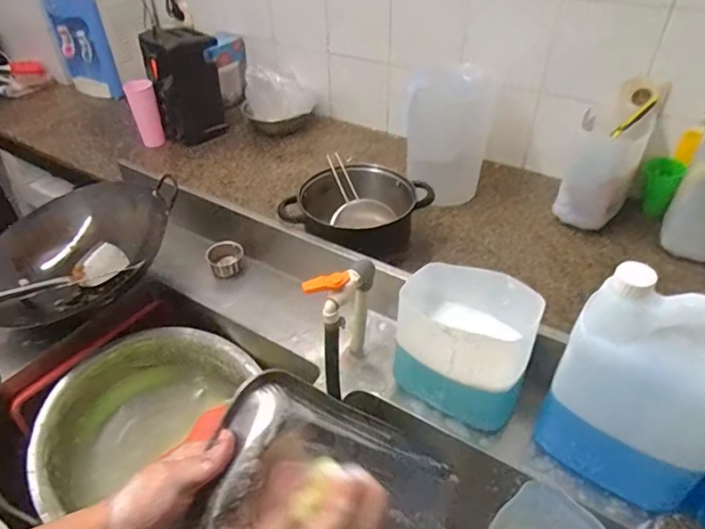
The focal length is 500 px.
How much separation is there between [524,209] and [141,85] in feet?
3.481

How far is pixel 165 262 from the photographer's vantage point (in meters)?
1.076

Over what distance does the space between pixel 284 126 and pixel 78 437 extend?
0.967 meters

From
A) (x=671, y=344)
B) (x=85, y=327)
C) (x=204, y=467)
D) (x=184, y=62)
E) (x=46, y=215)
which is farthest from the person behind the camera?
(x=184, y=62)

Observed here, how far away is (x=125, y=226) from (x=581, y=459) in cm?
97.0

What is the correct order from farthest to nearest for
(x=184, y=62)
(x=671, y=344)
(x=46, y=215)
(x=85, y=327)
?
1. (x=184, y=62)
2. (x=46, y=215)
3. (x=85, y=327)
4. (x=671, y=344)

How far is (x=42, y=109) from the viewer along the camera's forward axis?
1.755 metres

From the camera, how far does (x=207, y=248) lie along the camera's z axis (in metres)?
1.071

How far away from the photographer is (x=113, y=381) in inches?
38.41

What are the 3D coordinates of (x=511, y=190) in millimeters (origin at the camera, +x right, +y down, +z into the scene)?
(377, -177, 1225)

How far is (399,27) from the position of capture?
127.2cm

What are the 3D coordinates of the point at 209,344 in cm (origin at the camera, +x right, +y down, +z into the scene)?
(-29.3, 16.3, 101.6)

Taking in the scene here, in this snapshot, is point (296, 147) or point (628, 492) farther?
point (296, 147)

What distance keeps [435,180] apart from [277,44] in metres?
0.765

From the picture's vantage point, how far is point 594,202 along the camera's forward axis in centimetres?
106.3

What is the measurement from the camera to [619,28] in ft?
3.385

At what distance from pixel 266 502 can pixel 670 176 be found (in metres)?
1.074

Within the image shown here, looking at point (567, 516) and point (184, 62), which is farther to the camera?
point (184, 62)

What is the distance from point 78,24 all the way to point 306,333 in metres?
1.462

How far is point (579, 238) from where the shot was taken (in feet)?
3.549

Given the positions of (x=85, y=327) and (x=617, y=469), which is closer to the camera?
(x=617, y=469)

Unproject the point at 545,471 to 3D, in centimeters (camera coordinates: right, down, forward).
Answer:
(27.4, 29.6, 72.8)

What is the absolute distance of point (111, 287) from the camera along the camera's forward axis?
1014 mm
